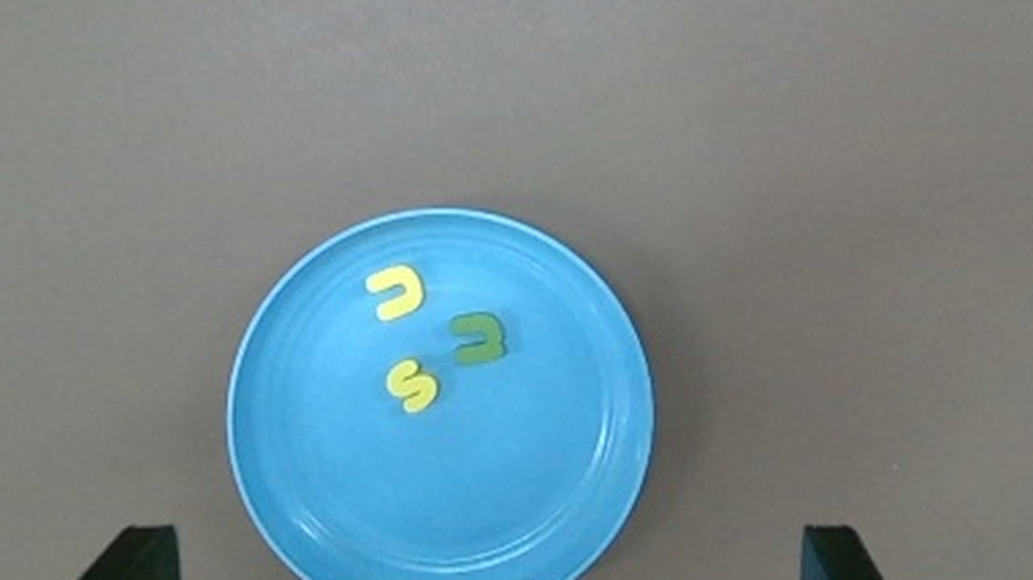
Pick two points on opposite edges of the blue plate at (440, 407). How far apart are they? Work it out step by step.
True size ≈ 19.7 cm
Edges: (229, 417), (652, 417)
Size in pixels = 652 − 229 = 423 px
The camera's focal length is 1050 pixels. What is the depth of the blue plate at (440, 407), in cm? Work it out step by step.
Depth = focal length × true size ÷ size in pixels = 1050 × 19.7 ÷ 423 = 48.9 cm
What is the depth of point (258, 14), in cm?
50.0
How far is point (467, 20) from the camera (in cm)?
50.6
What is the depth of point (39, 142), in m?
0.496
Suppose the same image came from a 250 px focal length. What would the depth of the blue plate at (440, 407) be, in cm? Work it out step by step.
Depth = focal length × true size ÷ size in pixels = 250 × 19.7 ÷ 423 = 11.6 cm
